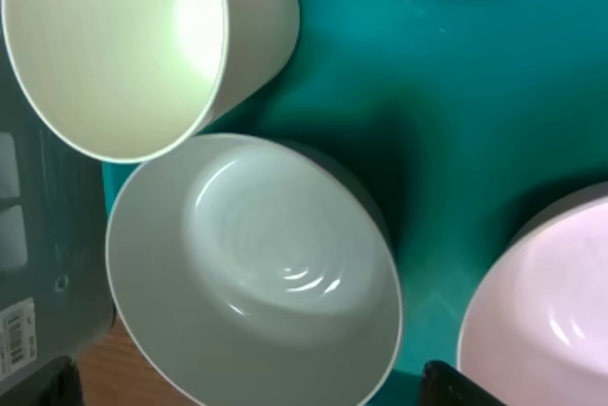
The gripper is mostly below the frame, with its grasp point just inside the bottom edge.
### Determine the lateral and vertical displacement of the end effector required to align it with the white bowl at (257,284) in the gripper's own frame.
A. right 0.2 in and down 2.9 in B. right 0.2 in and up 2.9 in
A

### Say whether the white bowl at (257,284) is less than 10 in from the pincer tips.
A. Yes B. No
A

